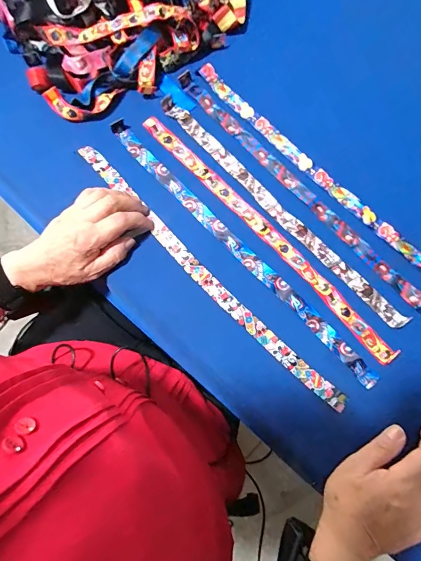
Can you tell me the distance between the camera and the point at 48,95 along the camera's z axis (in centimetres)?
47.5

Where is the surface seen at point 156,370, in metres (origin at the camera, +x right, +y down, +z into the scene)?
(-0.072, 0.121, 0.475)

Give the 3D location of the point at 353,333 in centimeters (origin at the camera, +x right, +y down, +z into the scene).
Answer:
(17.3, 6.4, 42.6)

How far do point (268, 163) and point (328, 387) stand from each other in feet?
0.958

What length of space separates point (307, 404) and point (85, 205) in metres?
0.348

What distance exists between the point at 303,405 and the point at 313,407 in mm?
11

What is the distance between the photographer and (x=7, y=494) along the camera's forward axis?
0.201 metres

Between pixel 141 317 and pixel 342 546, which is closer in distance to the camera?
pixel 342 546

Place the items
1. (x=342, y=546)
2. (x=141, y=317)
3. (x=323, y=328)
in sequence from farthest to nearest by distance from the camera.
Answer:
(x=141, y=317), (x=323, y=328), (x=342, y=546)

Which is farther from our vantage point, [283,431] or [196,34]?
[196,34]

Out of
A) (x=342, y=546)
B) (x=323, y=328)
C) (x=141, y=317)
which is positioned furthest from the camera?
(x=141, y=317)

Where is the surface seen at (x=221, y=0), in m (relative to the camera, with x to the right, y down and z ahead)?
(0.015, -0.396, 0.500)

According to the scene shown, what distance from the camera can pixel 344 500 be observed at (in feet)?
1.170

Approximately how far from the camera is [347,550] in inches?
13.49

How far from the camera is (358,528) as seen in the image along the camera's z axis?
0.347 m

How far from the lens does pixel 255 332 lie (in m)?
0.425

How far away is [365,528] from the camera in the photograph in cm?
34.8

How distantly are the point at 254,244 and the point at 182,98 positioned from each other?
0.748 ft

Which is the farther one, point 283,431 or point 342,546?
point 283,431

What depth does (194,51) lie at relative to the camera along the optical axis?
491 mm

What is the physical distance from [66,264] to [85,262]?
0.069 feet

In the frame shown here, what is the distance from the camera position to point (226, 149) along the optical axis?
0.475 m

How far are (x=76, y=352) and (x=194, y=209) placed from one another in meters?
0.239
